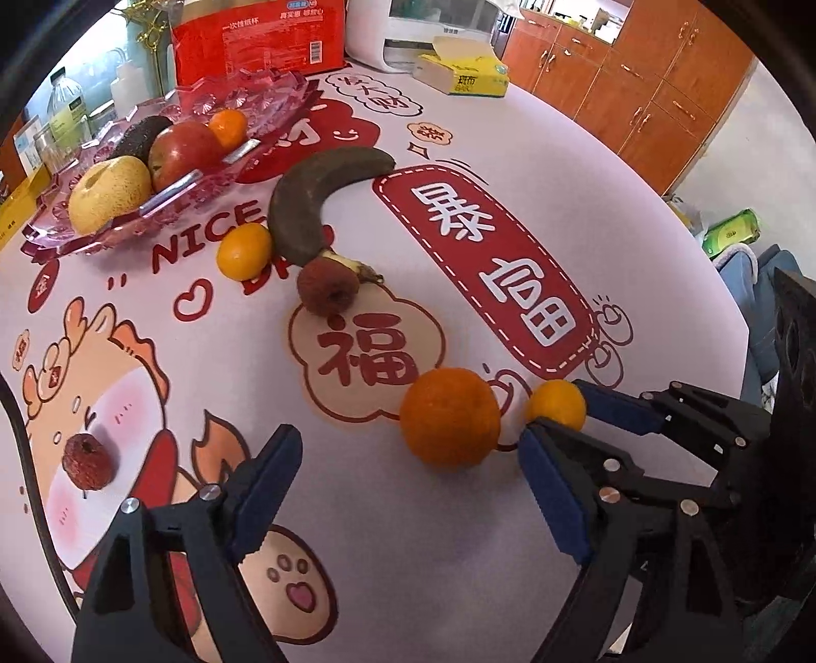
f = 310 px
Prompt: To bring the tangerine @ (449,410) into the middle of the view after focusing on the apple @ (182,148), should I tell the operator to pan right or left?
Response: right

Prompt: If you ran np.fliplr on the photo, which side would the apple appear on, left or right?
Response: right

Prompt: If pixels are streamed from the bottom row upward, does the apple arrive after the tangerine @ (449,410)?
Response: yes

